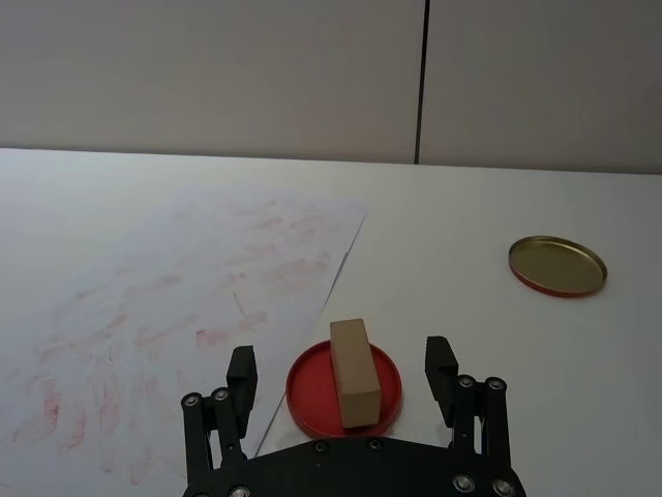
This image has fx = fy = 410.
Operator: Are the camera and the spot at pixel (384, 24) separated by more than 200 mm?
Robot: yes
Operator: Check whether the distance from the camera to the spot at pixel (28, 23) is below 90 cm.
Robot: yes
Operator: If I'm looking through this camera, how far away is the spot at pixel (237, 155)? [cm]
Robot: 51.2 cm
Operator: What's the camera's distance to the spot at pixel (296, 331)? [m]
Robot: 0.285 m
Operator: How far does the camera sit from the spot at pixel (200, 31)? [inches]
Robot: 17.4 in
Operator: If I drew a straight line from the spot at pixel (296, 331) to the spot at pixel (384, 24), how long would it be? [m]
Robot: 0.317 m
